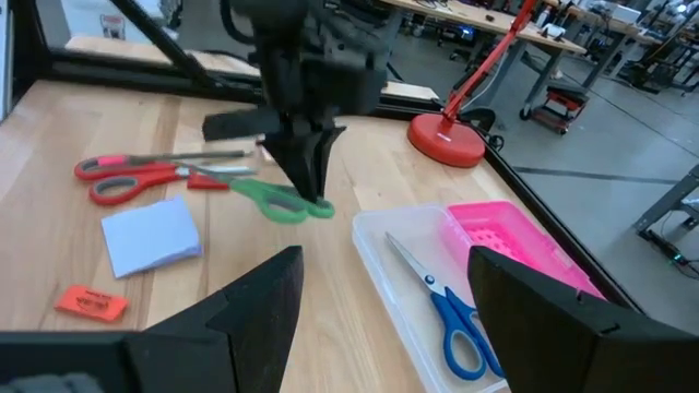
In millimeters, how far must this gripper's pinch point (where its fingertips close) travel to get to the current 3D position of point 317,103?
218

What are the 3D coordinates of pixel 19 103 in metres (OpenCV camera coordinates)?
(-0.418, -0.119, 0.441)

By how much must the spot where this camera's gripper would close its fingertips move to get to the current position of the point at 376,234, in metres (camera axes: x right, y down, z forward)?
(0.019, 0.026, 0.317)

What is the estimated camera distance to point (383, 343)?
33.0 centimetres

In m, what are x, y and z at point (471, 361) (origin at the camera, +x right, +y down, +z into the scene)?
(0.114, 0.157, 0.335)

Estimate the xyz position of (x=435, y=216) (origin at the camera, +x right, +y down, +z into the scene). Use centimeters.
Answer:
(10.8, 2.5, 45.6)

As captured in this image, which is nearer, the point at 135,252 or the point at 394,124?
the point at 135,252

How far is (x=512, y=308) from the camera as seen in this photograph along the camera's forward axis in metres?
0.081

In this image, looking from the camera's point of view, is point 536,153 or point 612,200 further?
point 536,153

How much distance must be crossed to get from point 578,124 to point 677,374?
4.355 m

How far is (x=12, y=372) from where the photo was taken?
0.036 m

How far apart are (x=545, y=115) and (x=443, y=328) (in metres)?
3.559

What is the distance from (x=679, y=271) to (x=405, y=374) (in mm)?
2673

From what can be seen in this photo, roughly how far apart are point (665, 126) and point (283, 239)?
220.48 inches

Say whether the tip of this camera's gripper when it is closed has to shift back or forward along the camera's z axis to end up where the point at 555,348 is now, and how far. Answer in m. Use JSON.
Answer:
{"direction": "back", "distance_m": 0.041}

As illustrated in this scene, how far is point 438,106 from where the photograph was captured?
744 millimetres

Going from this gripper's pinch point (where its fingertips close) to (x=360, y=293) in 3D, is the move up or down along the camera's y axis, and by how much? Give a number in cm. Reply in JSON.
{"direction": "down", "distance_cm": 8.0}

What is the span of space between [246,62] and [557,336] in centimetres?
72.2

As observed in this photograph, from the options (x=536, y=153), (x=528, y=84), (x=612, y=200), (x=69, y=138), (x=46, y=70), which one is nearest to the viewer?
(x=69, y=138)

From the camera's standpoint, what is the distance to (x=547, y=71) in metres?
3.069

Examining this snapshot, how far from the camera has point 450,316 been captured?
0.359 metres

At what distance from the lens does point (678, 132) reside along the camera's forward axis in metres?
4.235

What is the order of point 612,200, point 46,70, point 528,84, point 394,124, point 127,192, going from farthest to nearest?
point 528,84 → point 612,200 → point 394,124 → point 46,70 → point 127,192

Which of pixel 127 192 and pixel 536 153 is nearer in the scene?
pixel 127 192

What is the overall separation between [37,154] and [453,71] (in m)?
3.886

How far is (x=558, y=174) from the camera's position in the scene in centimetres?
266.8

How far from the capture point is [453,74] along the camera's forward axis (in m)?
3.660
